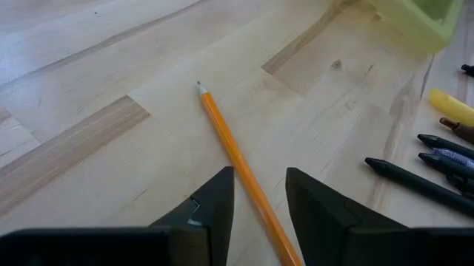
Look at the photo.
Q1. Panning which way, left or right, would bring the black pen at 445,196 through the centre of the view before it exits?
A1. Right.

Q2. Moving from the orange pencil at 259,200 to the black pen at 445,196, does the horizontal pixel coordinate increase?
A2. Yes.

